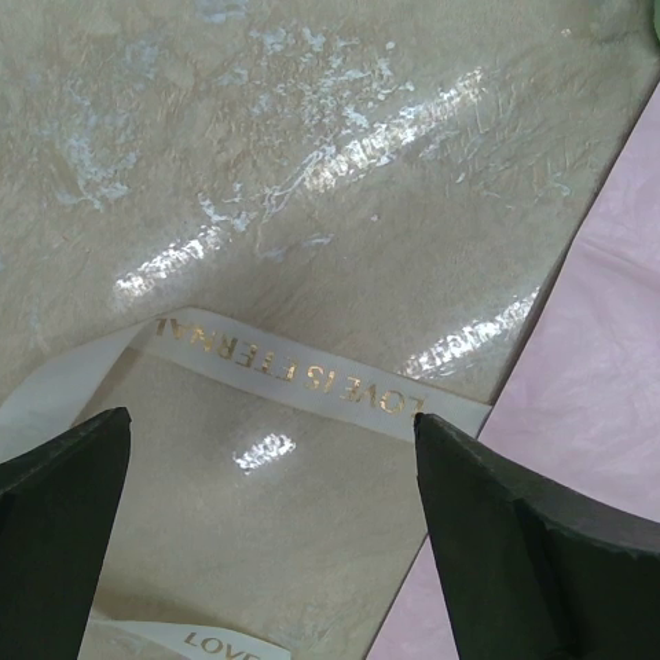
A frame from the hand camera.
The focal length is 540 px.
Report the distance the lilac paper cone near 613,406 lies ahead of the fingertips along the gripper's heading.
1.7 inches

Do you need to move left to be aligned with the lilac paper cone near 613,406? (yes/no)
no

